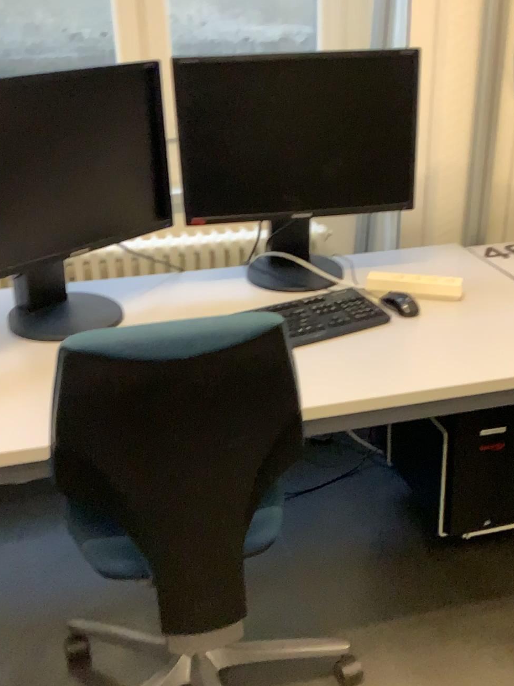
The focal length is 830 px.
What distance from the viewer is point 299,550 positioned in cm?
224

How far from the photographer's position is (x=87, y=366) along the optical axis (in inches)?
48.2

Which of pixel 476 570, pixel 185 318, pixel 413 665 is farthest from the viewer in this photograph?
pixel 476 570

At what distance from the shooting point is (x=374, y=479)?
101 inches

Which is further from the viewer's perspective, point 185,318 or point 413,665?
point 413,665

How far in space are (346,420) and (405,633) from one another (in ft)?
2.39

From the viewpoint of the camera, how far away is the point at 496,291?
199 centimetres

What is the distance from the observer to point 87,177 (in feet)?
5.82

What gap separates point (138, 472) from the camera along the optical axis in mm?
1326

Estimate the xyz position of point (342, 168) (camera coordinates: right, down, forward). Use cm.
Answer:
(20, -41, 199)

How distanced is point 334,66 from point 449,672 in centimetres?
139

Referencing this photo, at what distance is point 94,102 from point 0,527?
1276 mm

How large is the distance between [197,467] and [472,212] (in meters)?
1.36

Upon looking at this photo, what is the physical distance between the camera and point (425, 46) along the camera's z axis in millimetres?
2201

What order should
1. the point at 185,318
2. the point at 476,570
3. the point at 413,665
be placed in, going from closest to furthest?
the point at 185,318, the point at 413,665, the point at 476,570

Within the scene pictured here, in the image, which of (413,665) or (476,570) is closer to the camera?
(413,665)

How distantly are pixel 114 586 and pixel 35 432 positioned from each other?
0.84m

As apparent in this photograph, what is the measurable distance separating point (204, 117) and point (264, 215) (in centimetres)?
26

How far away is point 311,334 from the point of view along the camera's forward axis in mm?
1769

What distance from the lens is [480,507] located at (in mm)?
1984

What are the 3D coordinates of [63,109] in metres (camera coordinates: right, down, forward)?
(-0.38, -0.46, 1.69)

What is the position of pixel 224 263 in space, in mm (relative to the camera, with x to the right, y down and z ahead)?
(-90, -223, 2372)
